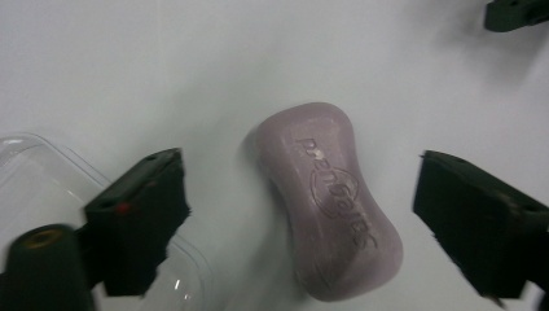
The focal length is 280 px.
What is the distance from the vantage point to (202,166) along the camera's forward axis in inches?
6.08

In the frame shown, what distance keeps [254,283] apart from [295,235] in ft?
0.121

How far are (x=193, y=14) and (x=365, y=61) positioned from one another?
0.374 ft

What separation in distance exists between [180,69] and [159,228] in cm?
11.9

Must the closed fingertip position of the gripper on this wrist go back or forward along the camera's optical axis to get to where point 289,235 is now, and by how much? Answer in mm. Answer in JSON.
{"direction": "forward", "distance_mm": 35}

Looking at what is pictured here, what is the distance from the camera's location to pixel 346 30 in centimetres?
18.2

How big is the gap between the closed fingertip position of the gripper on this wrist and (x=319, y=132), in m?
0.027

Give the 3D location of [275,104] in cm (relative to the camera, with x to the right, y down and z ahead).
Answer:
(0.1, -3.0, 16.6)

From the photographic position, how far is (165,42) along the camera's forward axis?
173 millimetres

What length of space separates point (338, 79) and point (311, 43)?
1.18 inches

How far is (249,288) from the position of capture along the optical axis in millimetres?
140

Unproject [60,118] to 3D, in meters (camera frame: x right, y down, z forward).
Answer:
(-0.121, -0.021, 0.157)

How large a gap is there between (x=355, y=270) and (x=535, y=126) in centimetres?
15.2

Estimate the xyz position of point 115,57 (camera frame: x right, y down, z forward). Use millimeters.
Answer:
(-95, -59, 169)

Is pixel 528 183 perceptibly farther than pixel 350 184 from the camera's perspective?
Yes

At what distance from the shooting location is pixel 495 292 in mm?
66

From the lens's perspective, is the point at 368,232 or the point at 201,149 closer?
the point at 368,232

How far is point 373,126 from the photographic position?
0.165m

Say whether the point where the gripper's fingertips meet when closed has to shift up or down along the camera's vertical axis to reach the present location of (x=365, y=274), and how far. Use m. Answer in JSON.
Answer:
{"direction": "down", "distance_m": 0.044}

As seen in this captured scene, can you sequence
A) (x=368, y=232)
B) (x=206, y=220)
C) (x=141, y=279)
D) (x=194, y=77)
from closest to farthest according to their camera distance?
(x=141, y=279) < (x=368, y=232) < (x=206, y=220) < (x=194, y=77)

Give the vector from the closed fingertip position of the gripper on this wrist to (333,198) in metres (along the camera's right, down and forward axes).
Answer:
(0.015, 0.012, 0.009)

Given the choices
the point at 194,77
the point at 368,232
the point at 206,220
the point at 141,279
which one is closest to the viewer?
the point at 141,279

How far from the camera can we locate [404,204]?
0.154 m

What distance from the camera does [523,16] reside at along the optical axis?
0.150m

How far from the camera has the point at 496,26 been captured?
161mm

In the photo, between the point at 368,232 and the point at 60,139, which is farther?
the point at 60,139
